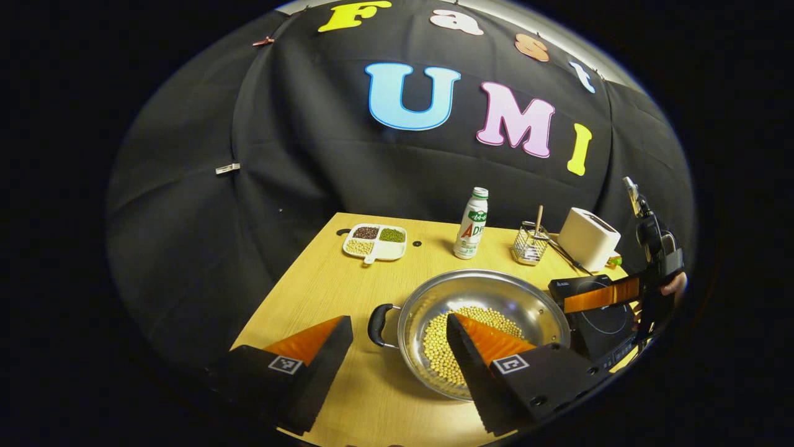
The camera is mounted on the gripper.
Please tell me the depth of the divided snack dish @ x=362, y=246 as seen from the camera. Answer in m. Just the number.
0.50
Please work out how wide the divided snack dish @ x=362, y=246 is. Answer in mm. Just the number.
164
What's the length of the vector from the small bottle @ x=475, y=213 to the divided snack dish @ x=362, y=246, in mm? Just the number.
295
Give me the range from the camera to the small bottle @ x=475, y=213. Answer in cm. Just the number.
45
